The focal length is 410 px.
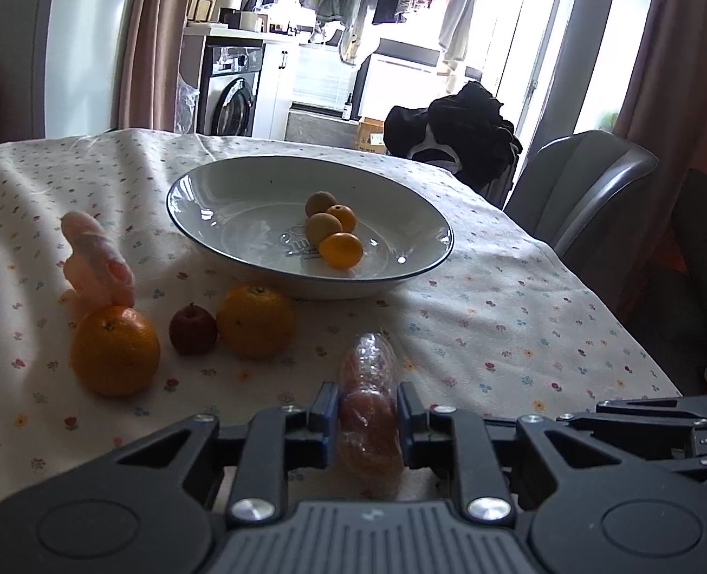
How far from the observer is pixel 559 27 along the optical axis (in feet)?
3.80

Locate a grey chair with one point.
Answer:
[582,189]

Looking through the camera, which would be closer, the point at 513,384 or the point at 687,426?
the point at 687,426

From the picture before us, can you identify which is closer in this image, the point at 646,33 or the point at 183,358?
the point at 183,358

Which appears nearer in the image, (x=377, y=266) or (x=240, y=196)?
(x=377, y=266)

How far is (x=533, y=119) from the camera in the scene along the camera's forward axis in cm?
134.4

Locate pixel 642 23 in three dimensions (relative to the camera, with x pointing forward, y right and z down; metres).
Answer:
(0.724, 0.801, -0.757)

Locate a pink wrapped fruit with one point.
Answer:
[98, 260]

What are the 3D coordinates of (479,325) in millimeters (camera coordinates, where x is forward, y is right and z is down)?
(259, 84, 25)

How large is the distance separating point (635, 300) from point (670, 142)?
0.56m

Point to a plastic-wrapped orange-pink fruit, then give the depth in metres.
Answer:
[368,400], 0.127 metres

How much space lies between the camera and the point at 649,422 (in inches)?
4.85

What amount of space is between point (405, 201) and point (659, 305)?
3.886ft

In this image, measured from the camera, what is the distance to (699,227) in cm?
97.7

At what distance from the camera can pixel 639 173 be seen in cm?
67.3

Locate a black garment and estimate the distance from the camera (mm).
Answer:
[457, 135], 1167 mm

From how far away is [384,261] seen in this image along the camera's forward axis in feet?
0.96

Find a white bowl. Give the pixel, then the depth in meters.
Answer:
(236, 195), 0.316 meters

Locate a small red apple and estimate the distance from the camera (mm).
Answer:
(193, 329), 181 mm

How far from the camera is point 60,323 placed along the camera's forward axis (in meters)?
0.18

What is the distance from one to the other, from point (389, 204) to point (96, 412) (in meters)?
0.27

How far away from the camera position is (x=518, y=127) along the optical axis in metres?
1.45

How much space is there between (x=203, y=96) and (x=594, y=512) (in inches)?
70.50
